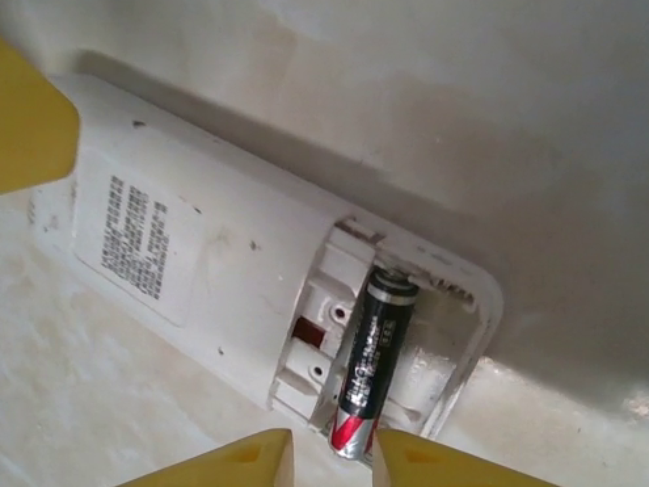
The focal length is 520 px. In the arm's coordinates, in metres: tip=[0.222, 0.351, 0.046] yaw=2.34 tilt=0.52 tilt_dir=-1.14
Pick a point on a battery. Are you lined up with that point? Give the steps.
Battery: at (390, 298)
Going straight down, the gripper lands at: (372, 407)
Gap right in the image ≈ 0.003 m
Gap up in the image ≈ 0.025 m
Image right, in the arm's axes = (cos(yaw), sin(yaw)) = (cos(2.34), sin(2.34)) = (-0.696, 0.718)
Image up, in the arm's axes = (-sin(yaw), cos(yaw)) = (-0.718, -0.696)
Move = gap right * image right + gap up * image up = 0.003 * (-0.696, 0.718) + 0.025 * (-0.718, -0.696) = (-0.020, -0.015) m
Goal = tip + move = (0.222, 0.351) + (-0.020, -0.015) = (0.202, 0.336) m
Length of the move = sqrt((-0.020)^2 + (-0.015)^2) = 0.025 m
Lined up (within 0.02 m)? 0.025 >= 0.02, so no
